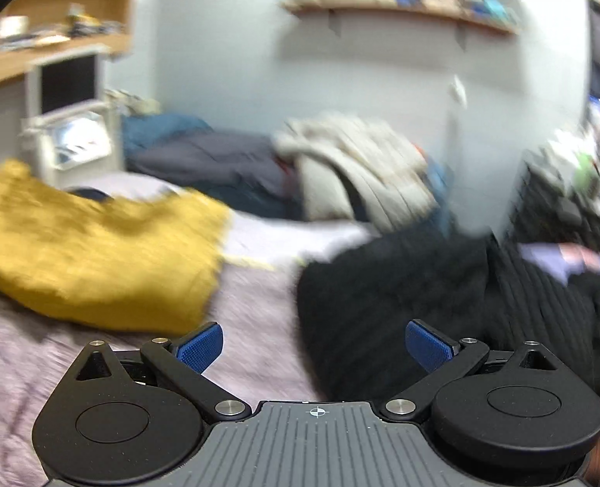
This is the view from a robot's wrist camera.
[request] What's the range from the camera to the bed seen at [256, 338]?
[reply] That's 38.7 centimetres.
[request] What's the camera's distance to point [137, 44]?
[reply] I'd estimate 173.0 centimetres.
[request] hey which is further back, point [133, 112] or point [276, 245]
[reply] Point [133, 112] sits farther back.
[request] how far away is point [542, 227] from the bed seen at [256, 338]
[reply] About 103.1 centimetres.
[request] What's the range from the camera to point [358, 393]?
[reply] Depth: 27.4 centimetres.
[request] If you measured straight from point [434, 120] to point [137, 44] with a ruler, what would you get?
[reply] Estimated: 237.3 centimetres.
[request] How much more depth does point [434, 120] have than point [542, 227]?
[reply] Point [434, 120] is 47.6 centimetres farther back.
